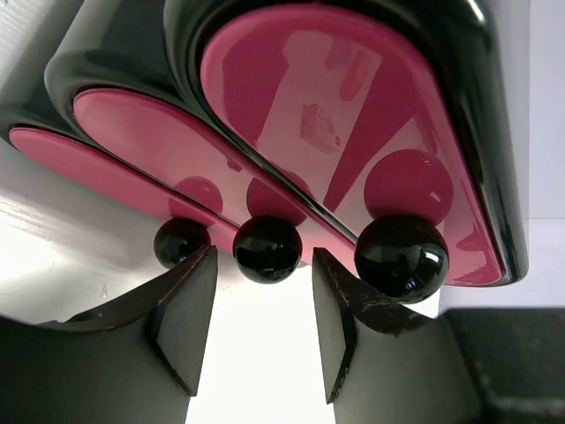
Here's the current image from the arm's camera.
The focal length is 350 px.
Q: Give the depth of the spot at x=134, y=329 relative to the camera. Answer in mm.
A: 66 millimetres from the camera.
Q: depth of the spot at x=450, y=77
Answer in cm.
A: 6.0 centimetres or so.
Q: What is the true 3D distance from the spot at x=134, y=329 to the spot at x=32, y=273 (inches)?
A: Around 5.2 inches.
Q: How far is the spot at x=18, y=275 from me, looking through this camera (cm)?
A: I'd estimate 15.8 centimetres.
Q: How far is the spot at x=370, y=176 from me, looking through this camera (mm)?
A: 98 millimetres.
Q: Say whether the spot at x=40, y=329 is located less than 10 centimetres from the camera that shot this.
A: Yes.
